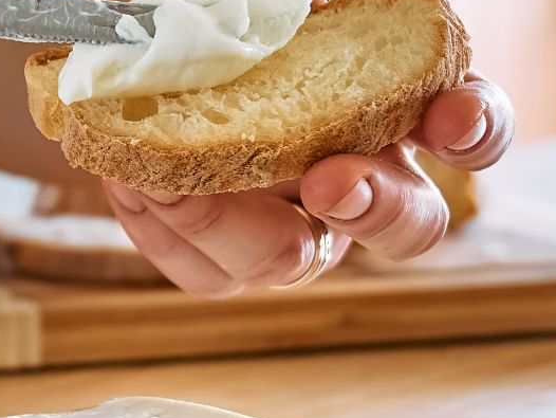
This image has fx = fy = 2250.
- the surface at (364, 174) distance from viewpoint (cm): 59.4
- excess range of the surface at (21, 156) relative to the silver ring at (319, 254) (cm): 20.6
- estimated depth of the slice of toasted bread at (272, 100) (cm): 60.5
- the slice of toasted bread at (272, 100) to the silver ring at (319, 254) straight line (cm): 8.9
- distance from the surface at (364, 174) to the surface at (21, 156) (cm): 31.1
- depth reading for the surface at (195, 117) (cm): 59.7
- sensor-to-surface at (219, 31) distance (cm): 59.1
